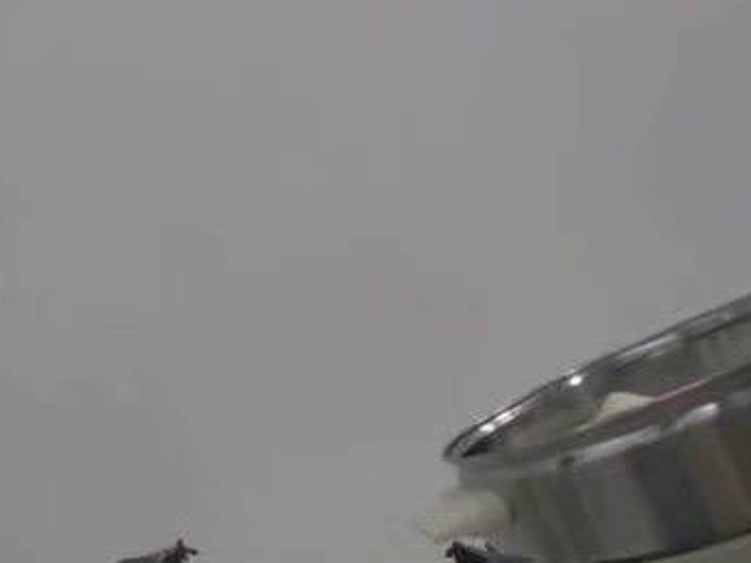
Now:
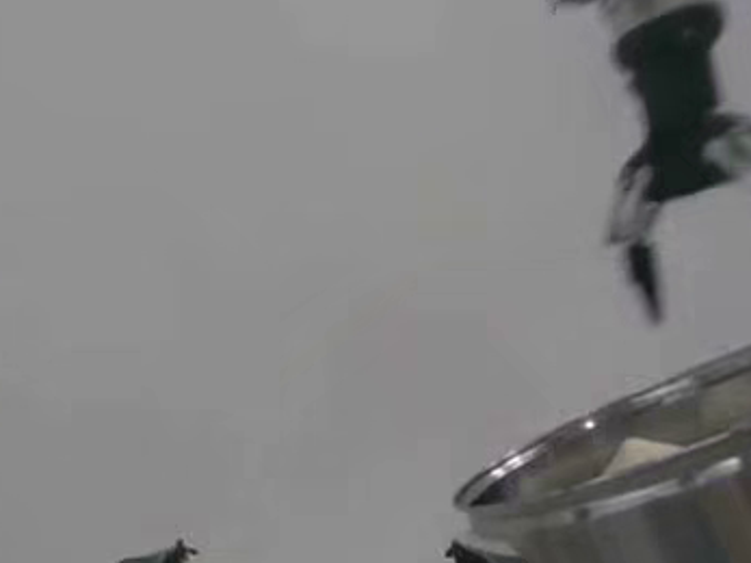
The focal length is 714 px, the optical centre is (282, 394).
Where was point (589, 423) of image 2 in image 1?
[576, 379]
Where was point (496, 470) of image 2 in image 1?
[486, 426]
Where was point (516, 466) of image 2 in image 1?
[504, 421]
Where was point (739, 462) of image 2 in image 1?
[716, 407]
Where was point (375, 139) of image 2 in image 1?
[364, 98]
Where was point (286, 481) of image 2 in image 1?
[279, 441]
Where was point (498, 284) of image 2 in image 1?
[487, 243]
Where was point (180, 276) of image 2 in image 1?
[170, 238]
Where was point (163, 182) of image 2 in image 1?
[151, 143]
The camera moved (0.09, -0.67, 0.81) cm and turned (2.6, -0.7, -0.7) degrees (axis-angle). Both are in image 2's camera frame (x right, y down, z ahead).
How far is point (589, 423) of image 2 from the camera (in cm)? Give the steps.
Match in image 1: (576, 379)
Lens distortion: small
With the camera's turn undone = (576, 379) rotated by (-2.6, 0.7, 0.7) degrees = (586, 415)
Parallax in y = 415 − 423 = -8 px, too small to triangulate
Depth ≈ 55.8 cm
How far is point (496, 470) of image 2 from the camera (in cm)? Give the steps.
Match in image 1: (486, 426)
Lens distortion: small
With the camera's turn undone = (486, 426) rotated by (-2.6, 0.7, 0.7) degrees = (496, 461)
Parallax in y = 461 − 470 = -9 px, too small to triangulate
Depth ≈ 53.2 cm
